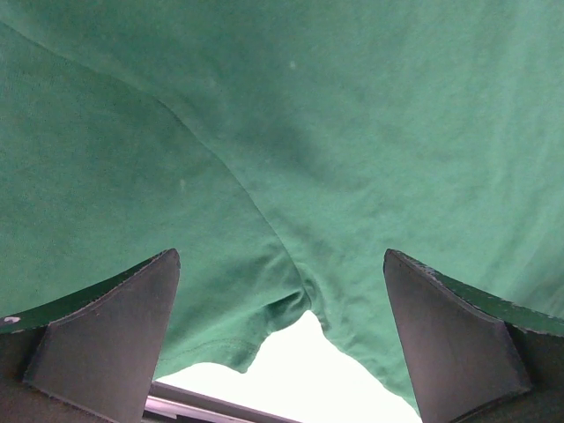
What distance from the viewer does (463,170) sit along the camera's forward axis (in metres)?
0.232

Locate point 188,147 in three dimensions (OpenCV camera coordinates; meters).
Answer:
(-0.045, -0.035, 0.171)

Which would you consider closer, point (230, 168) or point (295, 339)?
point (230, 168)

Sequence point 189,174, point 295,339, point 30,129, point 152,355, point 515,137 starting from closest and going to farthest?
point 152,355
point 30,129
point 189,174
point 515,137
point 295,339

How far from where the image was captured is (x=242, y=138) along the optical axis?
0.176m

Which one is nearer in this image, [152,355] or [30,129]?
[152,355]

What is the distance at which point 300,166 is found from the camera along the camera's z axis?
193 mm

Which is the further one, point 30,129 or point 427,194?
point 427,194

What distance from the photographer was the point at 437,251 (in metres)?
0.268

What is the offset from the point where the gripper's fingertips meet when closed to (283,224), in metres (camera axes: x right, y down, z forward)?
(0.002, -0.014, 0.059)

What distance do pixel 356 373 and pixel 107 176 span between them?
272 mm

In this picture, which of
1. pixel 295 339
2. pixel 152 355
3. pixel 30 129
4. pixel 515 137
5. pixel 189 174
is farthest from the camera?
pixel 295 339

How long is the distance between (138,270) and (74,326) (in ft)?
0.135

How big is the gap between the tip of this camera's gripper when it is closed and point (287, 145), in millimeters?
66

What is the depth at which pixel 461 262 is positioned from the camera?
0.283 meters

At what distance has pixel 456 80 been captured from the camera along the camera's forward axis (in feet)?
0.637

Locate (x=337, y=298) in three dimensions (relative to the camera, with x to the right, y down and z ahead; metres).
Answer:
(0.040, 0.058, 0.258)

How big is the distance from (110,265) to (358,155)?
0.488 ft

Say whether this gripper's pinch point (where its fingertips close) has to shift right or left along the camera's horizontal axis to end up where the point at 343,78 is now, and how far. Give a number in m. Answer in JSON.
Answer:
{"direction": "right", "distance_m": 0.032}

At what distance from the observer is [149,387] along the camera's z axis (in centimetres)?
12.0

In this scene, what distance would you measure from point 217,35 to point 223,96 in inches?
1.01

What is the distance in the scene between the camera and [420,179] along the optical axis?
0.737 ft

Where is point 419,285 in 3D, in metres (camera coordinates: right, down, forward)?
(0.044, 0.021, 0.111)

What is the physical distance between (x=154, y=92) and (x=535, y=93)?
225 mm

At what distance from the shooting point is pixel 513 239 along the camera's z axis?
0.948ft

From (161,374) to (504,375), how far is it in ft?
0.750

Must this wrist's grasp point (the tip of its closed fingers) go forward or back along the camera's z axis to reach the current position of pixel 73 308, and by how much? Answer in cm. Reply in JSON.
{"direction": "back", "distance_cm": 6.3}
